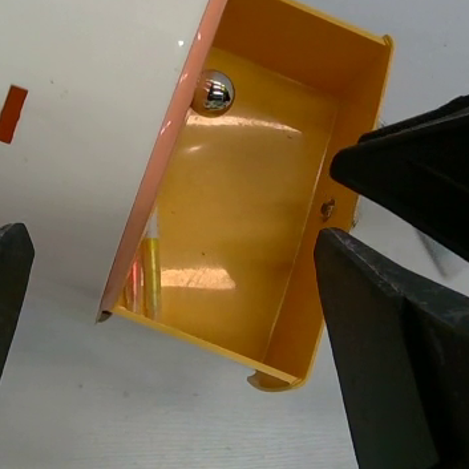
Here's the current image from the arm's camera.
How far left or right should I steer the arm to line up with the shiny round knob? Give it in millimetres. Roughly is fine. Positive means left. -17
